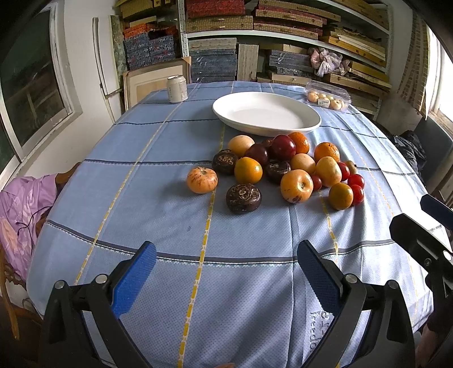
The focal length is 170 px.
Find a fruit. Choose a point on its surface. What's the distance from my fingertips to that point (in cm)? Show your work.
Where the fingertips would meet: pixel (227, 238), depth ≈ 13.1 cm
Fruit: pixel (202, 180), depth ≈ 21.7 cm
Ahead = object depth − fingertip depth = 21.7 − 13.1 = 8.6 cm
Right of the fingertips ≈ -3.2 cm
Down from the fingertips ≈ -5.0 cm
Distance = √(ahead² + right² + down²) = √(8.6² + (-3.2)² + (-5.0)²) = 10.4 cm
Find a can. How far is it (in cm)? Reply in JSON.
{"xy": [177, 87], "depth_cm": 45.3}
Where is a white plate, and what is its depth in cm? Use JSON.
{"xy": [265, 114], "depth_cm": 39.9}
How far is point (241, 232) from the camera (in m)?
0.20
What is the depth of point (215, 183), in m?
0.23
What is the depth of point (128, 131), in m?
0.37
